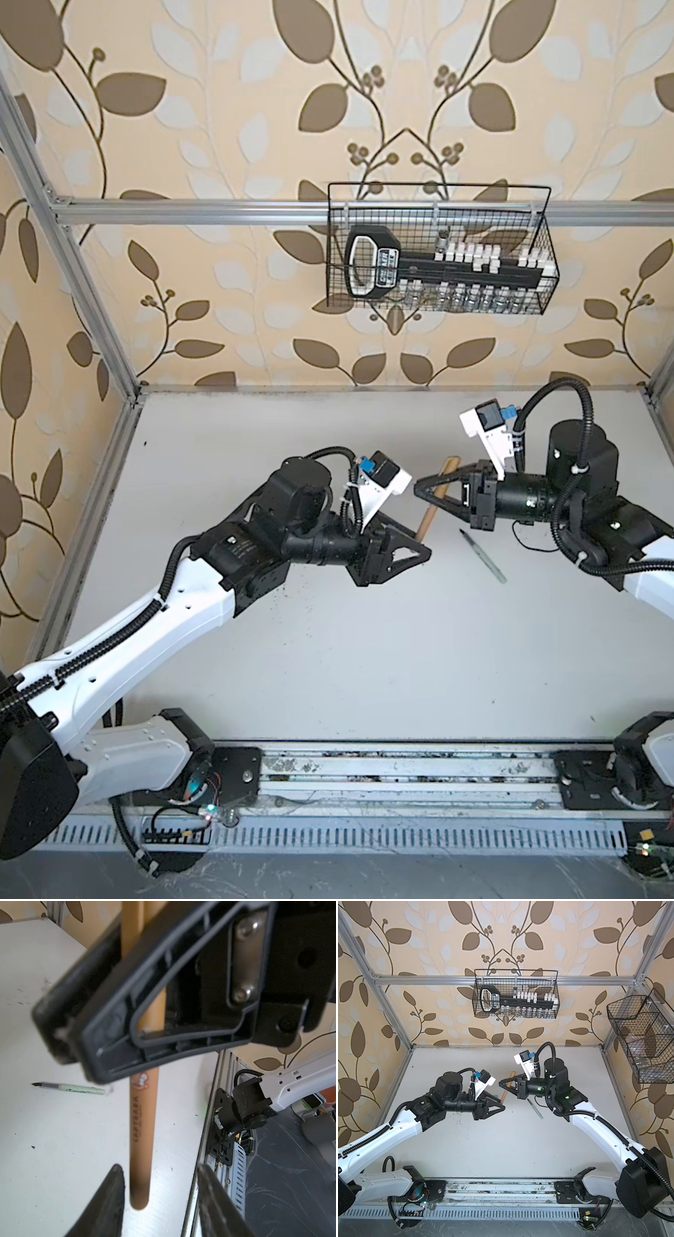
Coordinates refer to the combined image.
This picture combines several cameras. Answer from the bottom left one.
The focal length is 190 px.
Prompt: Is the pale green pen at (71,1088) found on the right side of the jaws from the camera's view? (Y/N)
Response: N

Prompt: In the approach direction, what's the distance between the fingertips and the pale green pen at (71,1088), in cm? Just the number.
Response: 24.0

